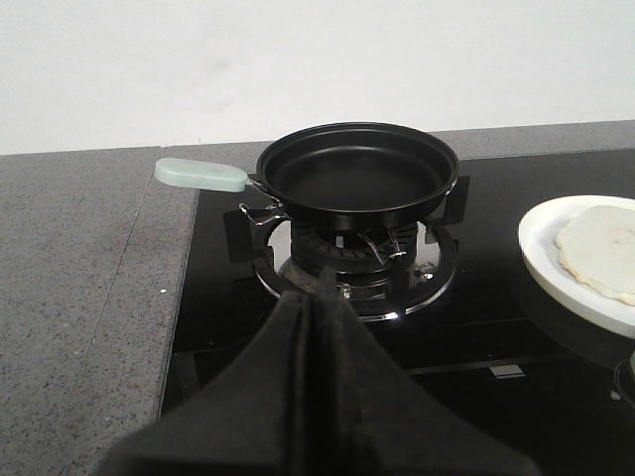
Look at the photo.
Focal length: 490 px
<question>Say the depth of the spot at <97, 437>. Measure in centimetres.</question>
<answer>29.5 cm, roughly.</answer>
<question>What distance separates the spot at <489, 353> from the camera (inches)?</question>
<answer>Roughly 13.5 in from the viewpoint.</answer>
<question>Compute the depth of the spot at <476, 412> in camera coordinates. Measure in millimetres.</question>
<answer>303 mm, roughly.</answer>
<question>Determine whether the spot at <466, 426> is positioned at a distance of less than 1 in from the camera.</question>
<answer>no</answer>
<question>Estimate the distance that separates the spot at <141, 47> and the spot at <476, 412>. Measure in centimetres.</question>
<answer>Roughly 51.9 cm.</answer>
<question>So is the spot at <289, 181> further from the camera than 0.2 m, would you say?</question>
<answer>yes</answer>
